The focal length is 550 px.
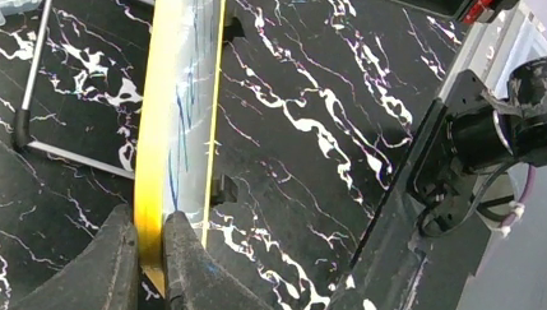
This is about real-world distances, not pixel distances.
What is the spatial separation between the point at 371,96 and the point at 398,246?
15.0cm

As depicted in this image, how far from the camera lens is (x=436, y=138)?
0.60 metres

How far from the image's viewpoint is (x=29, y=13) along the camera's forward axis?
378 mm

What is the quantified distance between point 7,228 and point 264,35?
0.29 metres

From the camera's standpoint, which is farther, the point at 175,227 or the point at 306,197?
the point at 306,197

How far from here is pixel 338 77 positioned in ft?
1.85

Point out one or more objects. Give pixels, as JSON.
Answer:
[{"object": "wire stand", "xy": [47, 82]}]

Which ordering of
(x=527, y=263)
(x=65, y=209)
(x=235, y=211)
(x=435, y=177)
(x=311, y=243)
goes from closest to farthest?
1. (x=65, y=209)
2. (x=235, y=211)
3. (x=311, y=243)
4. (x=435, y=177)
5. (x=527, y=263)

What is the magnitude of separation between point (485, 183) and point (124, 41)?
1.366ft

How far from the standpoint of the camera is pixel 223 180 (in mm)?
439

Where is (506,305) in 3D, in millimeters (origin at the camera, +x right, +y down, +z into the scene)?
(232, 154, 621)

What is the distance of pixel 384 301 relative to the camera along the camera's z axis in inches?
20.41

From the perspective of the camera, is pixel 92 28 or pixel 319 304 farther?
pixel 319 304

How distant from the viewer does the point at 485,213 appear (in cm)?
64.0

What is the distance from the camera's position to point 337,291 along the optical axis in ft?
1.60

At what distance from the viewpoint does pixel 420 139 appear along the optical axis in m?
0.61

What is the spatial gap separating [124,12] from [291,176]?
0.650 feet

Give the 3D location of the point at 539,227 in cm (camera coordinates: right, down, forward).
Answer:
(29.6, 8.2, 69.9)
